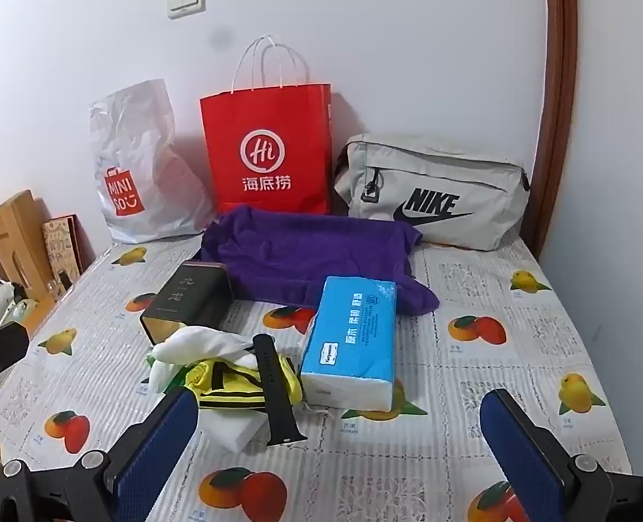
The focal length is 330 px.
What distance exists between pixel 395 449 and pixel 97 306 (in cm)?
51.3

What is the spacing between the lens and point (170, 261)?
1.907ft

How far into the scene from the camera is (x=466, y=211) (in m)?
0.550

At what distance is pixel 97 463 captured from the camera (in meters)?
0.056

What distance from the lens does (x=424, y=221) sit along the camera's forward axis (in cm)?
57.0

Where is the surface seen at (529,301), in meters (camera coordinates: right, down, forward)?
(0.325, 0.057, 0.447)

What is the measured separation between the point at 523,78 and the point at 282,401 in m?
0.773

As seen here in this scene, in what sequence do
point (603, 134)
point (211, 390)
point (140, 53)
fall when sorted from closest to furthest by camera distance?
point (211, 390), point (603, 134), point (140, 53)

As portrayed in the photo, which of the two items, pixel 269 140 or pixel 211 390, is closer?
pixel 211 390

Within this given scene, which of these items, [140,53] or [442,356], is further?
[140,53]

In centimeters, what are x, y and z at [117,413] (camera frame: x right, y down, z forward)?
(-24.5, 17.2, 30.9)

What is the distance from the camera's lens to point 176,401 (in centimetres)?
8.8

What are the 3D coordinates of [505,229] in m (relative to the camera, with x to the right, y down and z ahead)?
(0.348, -0.067, 0.565)

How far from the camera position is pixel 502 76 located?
0.567 m

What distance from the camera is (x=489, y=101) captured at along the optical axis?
603 mm

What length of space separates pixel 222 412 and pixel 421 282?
0.348m

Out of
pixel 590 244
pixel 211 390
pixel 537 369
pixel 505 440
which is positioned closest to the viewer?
pixel 505 440

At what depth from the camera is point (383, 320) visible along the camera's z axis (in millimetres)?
347

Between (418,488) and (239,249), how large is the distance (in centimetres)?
46.5

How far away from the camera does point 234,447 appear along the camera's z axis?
26.4cm

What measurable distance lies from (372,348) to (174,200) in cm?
48.5

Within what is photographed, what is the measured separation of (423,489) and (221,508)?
184 mm

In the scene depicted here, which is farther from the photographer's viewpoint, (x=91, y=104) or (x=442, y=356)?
(x=91, y=104)
